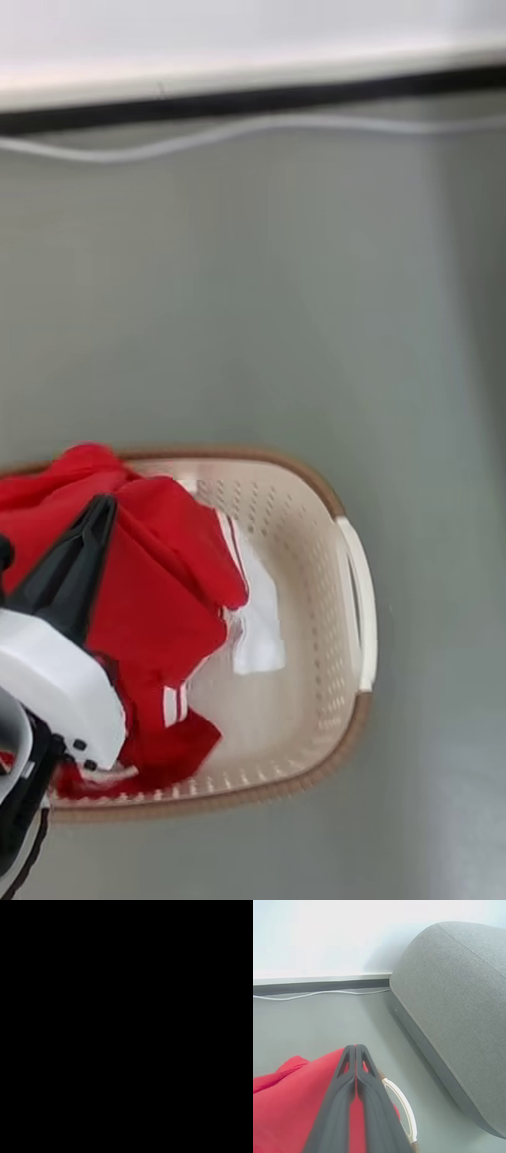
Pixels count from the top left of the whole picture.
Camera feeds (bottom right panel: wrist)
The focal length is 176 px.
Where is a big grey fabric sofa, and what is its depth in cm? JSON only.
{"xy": [487, 1018], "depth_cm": 35.1}
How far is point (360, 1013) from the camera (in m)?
0.66
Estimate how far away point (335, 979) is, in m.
0.66
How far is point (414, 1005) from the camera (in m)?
0.52
